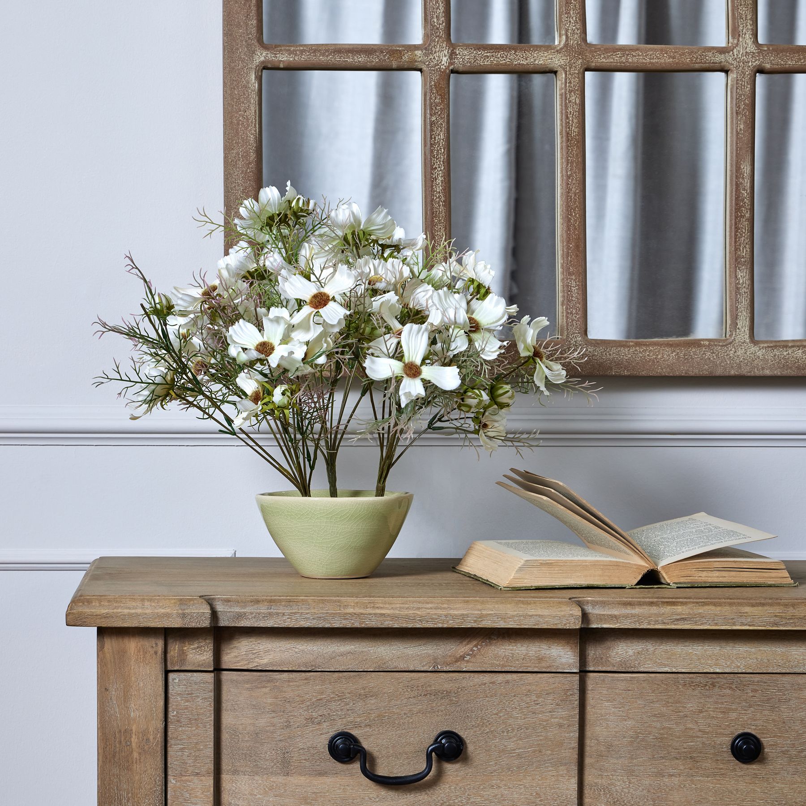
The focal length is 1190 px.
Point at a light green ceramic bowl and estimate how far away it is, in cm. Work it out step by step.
Pixel: (334, 529)
Edge pixels: (267, 527), (399, 530)
Size in pixels = sqrt((399 - 267)^2 + (530 - 527)^2) = 132 px
True size ≈ 11.2 cm
Distance = focal length * true size / size in pixels = 1190 * 11.2 / 132 = 101.0 cm
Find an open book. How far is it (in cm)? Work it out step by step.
Pixel: (618, 548)
Edge pixels: (475, 541), (785, 568)
Size in pixels = sqrt((785 - 475)^2 + (568 - 541)^2) = 311 px
True size ≈ 26.4 cm
Distance = focal length * true size / size in pixels = 1190 * 26.4 / 311 = 101.0 cm
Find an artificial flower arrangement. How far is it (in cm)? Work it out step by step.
Pixel: (334, 340)
Edge pixels: (100, 324), (576, 356)
Size in pixels = sqrt((576 - 100)^2 + (356 - 324)^2) = 477 px
True size ≈ 39.7 cm
Distance = focal length * true size / size in pixels = 1190 * 39.7 / 477 = 99.0 cm
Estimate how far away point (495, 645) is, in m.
0.938
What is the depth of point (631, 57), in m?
1.265
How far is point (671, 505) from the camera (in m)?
1.273
